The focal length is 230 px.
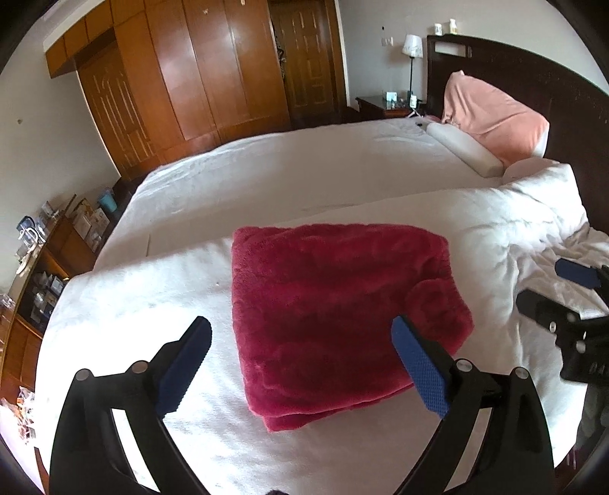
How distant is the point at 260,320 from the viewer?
0.23 metres

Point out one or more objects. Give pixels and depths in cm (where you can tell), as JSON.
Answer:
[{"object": "pink pillow", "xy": [495, 114]}, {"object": "brown wooden wardrobe", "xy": [190, 76], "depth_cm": 163.5}, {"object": "dark headboard", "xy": [533, 72]}, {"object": "dark red fleecy pants", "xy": [339, 316], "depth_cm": 23.4}]

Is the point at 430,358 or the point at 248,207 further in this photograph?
the point at 248,207

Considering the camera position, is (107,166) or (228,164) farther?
(107,166)

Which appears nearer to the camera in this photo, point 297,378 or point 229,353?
point 297,378

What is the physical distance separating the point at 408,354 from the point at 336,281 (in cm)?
16.0

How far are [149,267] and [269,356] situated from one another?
358mm

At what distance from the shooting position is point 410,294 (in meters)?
0.23

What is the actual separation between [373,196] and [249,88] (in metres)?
1.98

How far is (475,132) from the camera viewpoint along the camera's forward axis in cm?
81.7

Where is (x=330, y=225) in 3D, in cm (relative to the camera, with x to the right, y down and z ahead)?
(3.5, -3.1, 28.3)

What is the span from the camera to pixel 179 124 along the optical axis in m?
1.98

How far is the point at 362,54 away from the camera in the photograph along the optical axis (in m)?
1.77

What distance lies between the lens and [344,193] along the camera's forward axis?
2.447 ft

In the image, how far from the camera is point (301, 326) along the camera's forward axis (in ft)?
0.75

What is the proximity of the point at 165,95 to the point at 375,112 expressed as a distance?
6.629 feet

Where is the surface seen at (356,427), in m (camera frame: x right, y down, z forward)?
(0.066, 0.213, 0.220)

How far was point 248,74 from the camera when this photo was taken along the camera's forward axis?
1759 mm
